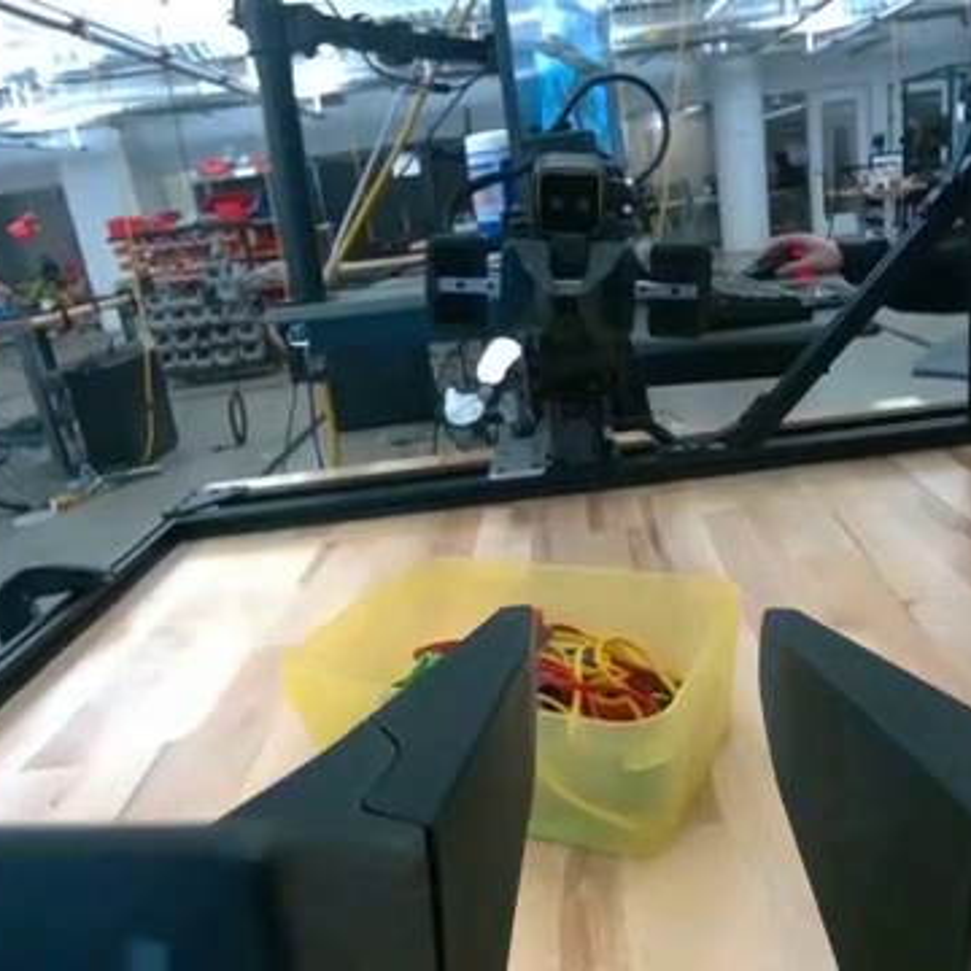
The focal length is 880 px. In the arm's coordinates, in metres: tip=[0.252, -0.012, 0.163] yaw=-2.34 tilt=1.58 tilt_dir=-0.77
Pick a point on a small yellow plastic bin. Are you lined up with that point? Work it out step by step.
Small yellow plastic bin: at (621, 780)
Going straight down, the gripper lands: below the image
Gap right in the image ≈ -0.009 m
Gap up in the image ≈ 0.132 m
Image right, in the arm's axes = (cos(yaw), sin(yaw)) = (cos(-2.34), sin(-2.34)) = (-0.696, -0.718)
Image up, in the arm's axes = (-sin(yaw), cos(yaw)) = (0.718, -0.696)
Move = gap right × image right + gap up × image up = -0.009 × (-0.696, -0.718) + 0.132 × (0.718, -0.696) = (0.101, -0.085) m
Goal = tip + move = (0.252, -0.012) + (0.101, -0.085) = (0.353, -0.097) m
Distance to move = √(0.101² + (-0.085)²) = 0.132 m
Lined up (within 0.02 m)? 0.132 ≥ 0.02, so no
